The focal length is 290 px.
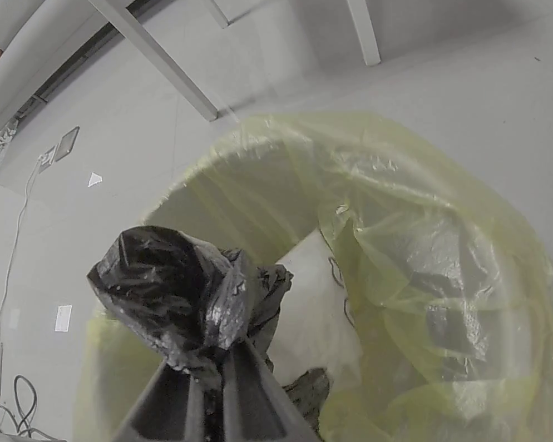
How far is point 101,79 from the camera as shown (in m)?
1.020

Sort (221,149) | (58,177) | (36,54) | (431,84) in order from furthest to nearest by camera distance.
1. (36,54)
2. (58,177)
3. (431,84)
4. (221,149)

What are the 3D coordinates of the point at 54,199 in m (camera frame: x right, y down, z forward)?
(-0.729, -0.053, 0.772)

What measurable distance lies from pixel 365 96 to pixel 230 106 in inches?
10.89

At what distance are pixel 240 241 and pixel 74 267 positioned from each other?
0.604 metres

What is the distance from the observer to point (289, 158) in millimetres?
161

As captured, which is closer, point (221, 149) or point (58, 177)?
point (221, 149)

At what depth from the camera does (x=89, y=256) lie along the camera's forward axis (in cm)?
58.5

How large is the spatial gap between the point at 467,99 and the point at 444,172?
1.164ft

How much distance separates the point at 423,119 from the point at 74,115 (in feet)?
4.215

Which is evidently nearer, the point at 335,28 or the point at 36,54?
the point at 335,28

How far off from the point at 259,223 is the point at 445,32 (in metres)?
0.493

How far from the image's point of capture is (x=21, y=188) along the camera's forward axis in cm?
97.6

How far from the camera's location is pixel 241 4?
730 mm

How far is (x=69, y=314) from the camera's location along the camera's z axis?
0.538 metres

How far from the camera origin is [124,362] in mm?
164

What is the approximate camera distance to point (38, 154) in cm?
103.4

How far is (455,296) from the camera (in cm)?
10.9

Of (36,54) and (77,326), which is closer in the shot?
(77,326)

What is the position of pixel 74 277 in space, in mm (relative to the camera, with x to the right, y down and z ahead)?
(-472, 149, 577)

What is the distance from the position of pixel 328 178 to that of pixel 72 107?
143.3 centimetres

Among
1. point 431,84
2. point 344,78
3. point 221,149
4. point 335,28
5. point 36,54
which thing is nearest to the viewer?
point 221,149

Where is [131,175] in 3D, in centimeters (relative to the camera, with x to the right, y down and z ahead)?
(-34.6, -10.6, 62.6)
